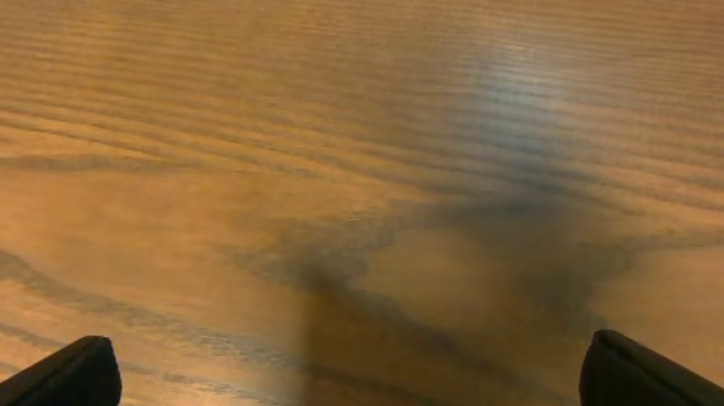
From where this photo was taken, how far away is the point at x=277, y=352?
about 193 mm
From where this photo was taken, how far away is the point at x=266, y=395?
about 188 mm
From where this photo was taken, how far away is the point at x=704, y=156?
about 212 mm
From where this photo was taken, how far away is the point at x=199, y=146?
about 225 mm
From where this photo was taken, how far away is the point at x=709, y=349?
about 187 mm
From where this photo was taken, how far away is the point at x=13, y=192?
about 221 mm
